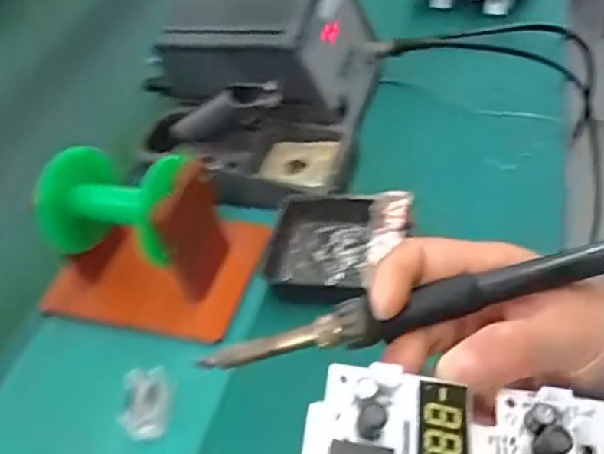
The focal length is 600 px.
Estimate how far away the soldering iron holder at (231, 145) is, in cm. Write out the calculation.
Edges: (156, 123), (352, 174)
Actual span ≈ 15.7 cm
Span in the image = √((352 - 156)² + (174 - 123)²) = 203 px
Depth = focal length × actual span / span in the image = 600 × 15.7 / 203 = 46.4 cm
